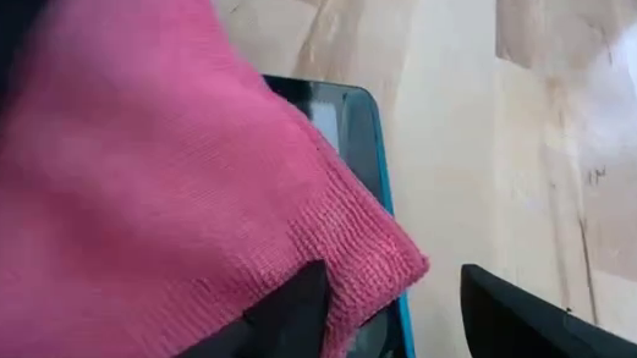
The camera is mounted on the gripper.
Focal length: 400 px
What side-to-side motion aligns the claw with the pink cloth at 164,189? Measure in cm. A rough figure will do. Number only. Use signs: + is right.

-6

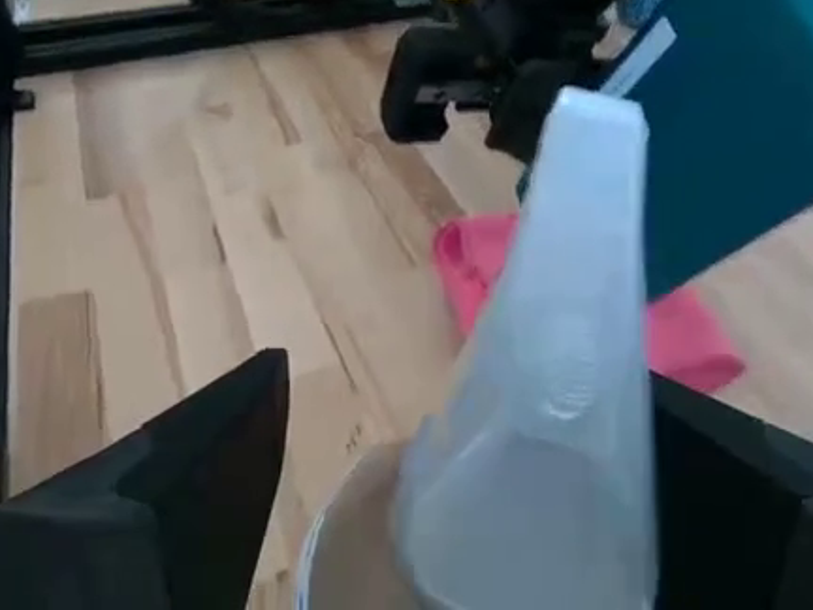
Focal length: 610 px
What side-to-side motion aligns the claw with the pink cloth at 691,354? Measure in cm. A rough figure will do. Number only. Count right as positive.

17

